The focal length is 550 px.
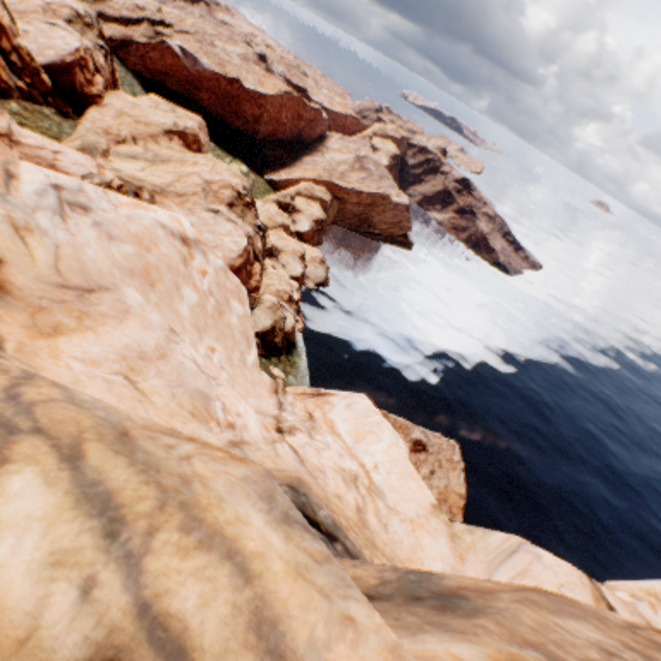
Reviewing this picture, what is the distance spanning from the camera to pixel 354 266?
244ft

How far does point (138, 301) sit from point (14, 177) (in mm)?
3478

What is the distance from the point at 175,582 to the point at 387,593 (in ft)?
9.75

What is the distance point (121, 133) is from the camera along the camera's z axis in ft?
166

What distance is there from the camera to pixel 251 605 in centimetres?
439

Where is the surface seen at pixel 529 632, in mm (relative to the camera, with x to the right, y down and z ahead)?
(1913, 2944, 5622)

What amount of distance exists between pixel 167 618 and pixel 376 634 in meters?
1.71

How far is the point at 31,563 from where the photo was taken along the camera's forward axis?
4.01 metres

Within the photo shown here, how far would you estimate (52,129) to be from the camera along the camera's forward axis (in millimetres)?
43828

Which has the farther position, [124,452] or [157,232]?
[157,232]

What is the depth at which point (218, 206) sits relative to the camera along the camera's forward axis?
153 feet

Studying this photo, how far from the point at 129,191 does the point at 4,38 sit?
15.6m

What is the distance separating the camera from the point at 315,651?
4.25 m

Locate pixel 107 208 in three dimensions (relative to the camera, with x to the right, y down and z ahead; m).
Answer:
(-5.44, -2.97, 12.83)

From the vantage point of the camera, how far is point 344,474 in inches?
525

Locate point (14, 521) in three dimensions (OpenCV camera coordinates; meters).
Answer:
(-2.57, 1.54, 4.26)

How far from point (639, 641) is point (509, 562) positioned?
20.5 ft

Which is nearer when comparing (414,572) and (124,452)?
(124,452)

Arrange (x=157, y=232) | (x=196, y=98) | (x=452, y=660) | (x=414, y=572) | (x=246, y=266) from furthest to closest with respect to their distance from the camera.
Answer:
(x=196, y=98) > (x=246, y=266) > (x=157, y=232) > (x=414, y=572) > (x=452, y=660)

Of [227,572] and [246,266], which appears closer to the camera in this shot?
[227,572]

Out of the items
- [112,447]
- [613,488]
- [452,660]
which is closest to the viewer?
[452,660]

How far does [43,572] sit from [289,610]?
1.93 m

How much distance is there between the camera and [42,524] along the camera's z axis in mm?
4331
